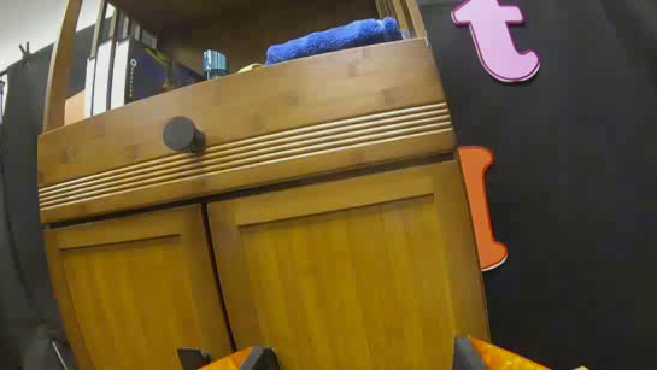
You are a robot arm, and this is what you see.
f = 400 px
Query: Which one is deeper in the image, point (329, 186) or point (498, 205)?
Result: Point (498, 205).
Query: What's the depth of point (544, 82) in this frame?
Result: Approximately 84.7 cm.
Query: What is the depth value of point (279, 25)?
Result: Approximately 88.8 cm.
Query: Taking 200 cm as the threshold, is point (572, 60) beyond it from the camera?
Result: No.
Query: What depth does the camera see point (563, 324) at?
Result: Approximately 79.2 cm.
Query: What depth does the camera see point (45, 317) at?
Result: Approximately 88.2 cm.
